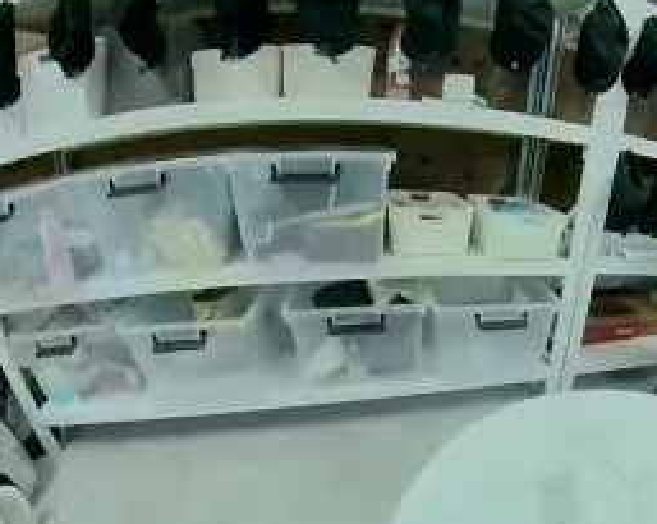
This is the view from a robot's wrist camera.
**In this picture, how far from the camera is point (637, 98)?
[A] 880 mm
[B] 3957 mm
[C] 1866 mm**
A

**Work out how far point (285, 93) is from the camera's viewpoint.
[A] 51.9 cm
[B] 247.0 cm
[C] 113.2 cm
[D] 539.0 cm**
C

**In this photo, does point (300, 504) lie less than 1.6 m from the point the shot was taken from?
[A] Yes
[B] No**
A

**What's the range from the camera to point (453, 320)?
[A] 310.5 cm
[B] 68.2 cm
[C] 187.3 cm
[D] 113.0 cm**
D

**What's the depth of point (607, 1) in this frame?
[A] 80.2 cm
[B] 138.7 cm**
A

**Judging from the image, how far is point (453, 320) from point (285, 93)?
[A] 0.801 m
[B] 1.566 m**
A

